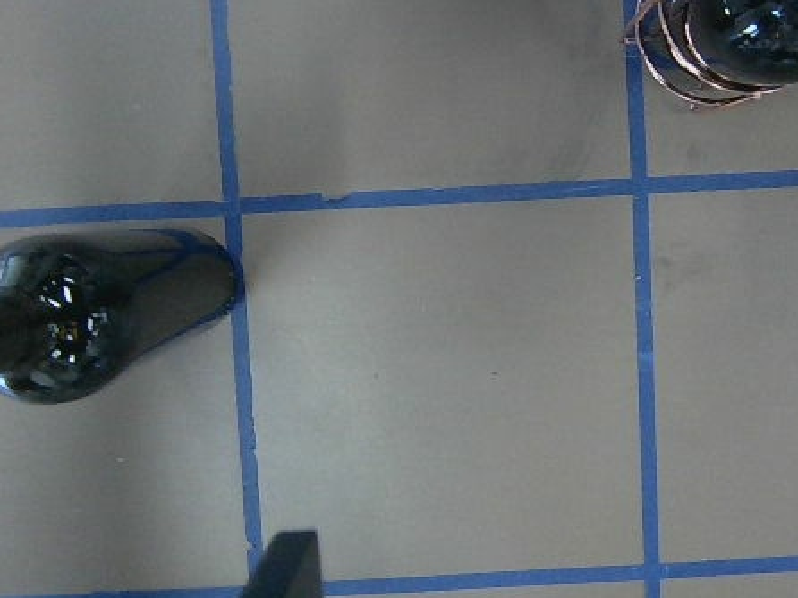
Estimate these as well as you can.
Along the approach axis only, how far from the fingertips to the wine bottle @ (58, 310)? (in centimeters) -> Approx. 17.0 centimeters
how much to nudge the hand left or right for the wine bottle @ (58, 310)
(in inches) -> 7.5 inches to the left
